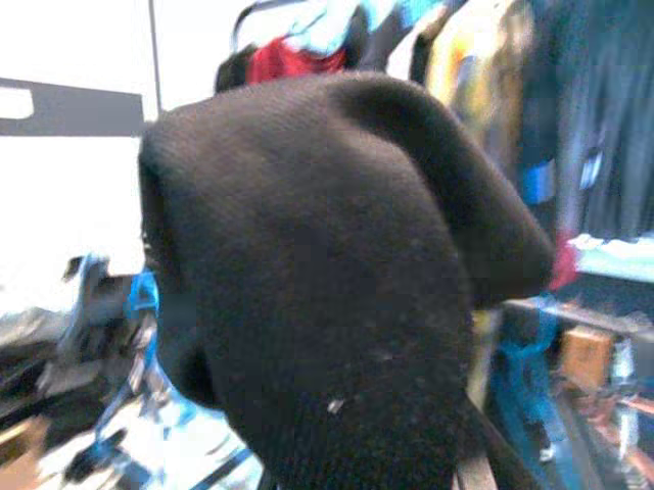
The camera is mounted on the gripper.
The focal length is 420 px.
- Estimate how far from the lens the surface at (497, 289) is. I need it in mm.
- 88 mm
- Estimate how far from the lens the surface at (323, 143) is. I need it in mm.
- 61 mm
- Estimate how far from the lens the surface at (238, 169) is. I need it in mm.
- 61 mm
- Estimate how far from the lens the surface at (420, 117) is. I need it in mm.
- 70 mm
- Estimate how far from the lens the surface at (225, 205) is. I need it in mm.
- 60 mm
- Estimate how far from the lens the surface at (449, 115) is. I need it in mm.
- 73 mm
